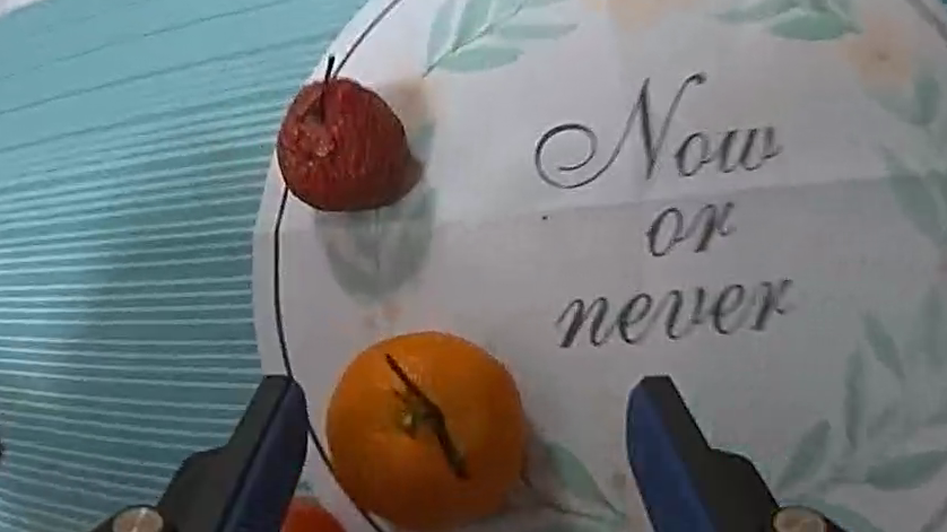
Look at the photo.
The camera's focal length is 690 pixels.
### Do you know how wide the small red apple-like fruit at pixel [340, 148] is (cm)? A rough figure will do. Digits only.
3

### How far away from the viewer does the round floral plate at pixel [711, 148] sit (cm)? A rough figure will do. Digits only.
15

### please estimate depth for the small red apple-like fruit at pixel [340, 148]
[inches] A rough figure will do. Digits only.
6

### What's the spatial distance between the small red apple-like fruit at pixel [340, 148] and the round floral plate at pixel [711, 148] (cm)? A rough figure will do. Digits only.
8

